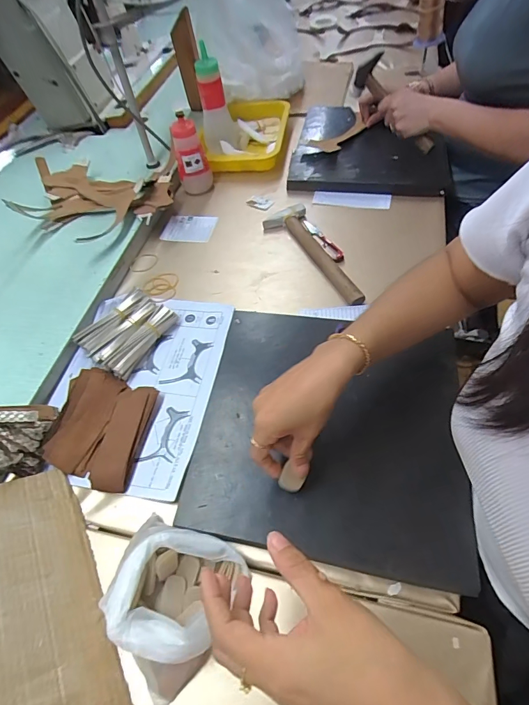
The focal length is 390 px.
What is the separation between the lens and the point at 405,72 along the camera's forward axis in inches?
39.89

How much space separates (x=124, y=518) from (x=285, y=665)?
0.953ft

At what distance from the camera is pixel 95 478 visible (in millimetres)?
460

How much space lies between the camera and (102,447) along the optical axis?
1.570 ft

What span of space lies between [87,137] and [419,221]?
781 millimetres

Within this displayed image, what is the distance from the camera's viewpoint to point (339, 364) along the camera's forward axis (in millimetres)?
358

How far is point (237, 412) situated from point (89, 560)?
224 millimetres

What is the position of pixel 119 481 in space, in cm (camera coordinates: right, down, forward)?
(-17.1, 15.2, 45.3)

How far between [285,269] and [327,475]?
34.9cm

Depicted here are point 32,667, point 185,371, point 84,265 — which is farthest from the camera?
point 84,265

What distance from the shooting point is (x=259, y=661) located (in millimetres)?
213

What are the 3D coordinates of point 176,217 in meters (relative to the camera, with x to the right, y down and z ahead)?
(-0.172, -0.263, 0.749)

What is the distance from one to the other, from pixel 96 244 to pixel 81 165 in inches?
9.06

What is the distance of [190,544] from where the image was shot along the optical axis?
377 mm

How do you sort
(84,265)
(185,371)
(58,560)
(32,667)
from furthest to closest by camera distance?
(84,265) → (185,371) → (58,560) → (32,667)

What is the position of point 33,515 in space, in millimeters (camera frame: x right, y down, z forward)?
(-257, 181, 428)

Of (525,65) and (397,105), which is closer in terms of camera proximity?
(525,65)

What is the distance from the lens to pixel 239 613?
0.904 feet

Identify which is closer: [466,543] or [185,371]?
[466,543]

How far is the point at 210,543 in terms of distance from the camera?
38.8 cm

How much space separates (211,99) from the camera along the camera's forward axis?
30.98 inches

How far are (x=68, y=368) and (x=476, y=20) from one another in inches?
33.75

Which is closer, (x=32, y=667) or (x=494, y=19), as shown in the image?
(x=32, y=667)
